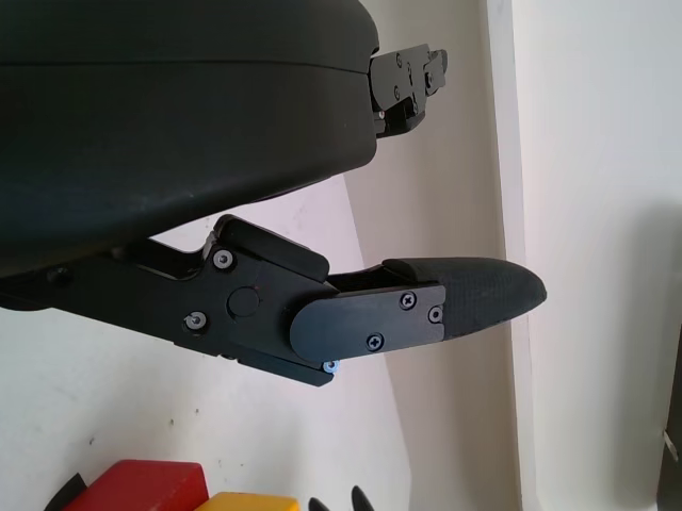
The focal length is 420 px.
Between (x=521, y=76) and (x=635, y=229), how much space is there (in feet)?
0.770

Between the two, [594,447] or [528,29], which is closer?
[528,29]

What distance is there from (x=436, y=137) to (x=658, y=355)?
1.399 ft

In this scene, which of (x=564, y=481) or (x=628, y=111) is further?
(x=564, y=481)

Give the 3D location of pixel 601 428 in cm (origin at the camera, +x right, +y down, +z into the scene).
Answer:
(40.2, 27.2, 63.7)

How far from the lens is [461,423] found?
699mm

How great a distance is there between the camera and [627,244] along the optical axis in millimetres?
513

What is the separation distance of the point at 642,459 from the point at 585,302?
0.996ft

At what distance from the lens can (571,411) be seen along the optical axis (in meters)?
0.633

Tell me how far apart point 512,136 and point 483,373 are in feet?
1.187

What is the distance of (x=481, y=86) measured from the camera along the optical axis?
1.546 ft

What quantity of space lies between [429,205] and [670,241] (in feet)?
0.951

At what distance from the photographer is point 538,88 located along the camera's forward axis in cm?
46.3

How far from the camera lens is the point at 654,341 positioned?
558mm

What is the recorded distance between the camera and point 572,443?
659 millimetres

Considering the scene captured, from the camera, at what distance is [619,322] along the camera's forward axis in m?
0.558

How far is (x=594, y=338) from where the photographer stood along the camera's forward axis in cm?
57.5

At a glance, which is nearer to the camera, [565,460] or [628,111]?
[628,111]

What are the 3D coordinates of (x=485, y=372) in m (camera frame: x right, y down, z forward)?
(0.224, 0.185, 0.641)

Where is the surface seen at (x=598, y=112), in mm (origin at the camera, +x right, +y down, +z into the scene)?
(288, -156, 461)

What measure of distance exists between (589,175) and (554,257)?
0.110 metres
